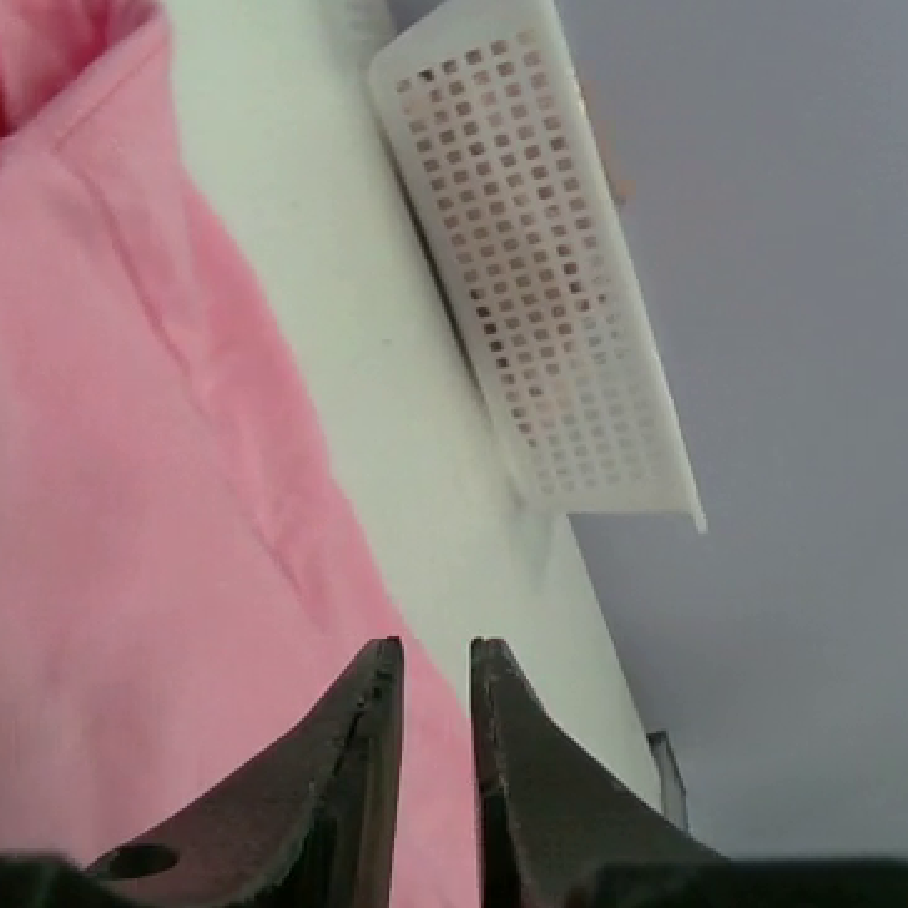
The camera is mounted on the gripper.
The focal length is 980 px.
left or right of the gripper, the pink cloth at (53, 555)? -> left
Tell me how much farther the gripper must advance to line up with the pink cloth at (53, 555). (Unit: meters) -> 0.026
